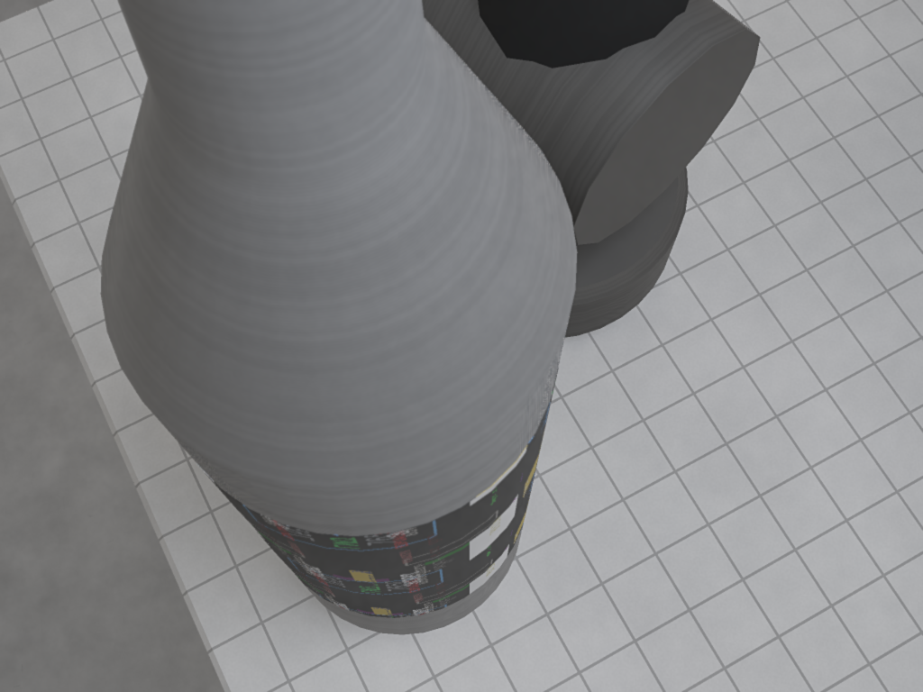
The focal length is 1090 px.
From the spot at pixel (362,340), how far is the spot at pixel (699,532)? In centimeters, please. A rough figure will do. Say it as you would aloud.
twenty-three centimetres
What's the depth of the spot at pixel (371,489) in this frame? In centimeters, please. A rough figure will do. Say it as you would aloud.
sixteen centimetres
the camera and the spot at pixel (881,303) less than 29 centimetres apart?
nope
Does the spot at pixel (429,313) lie farther from the camera than the spot at pixel (755,91)?
nope
Which is nearer in depth, the spot at pixel (699,532) or the spot at pixel (385,357)?
the spot at pixel (385,357)
What's the distance between the spot at pixel (371,489) and the spot at pixel (755,91)? In centimeters, please. A rough figure will do. Say it as you would aloud.
twenty-nine centimetres
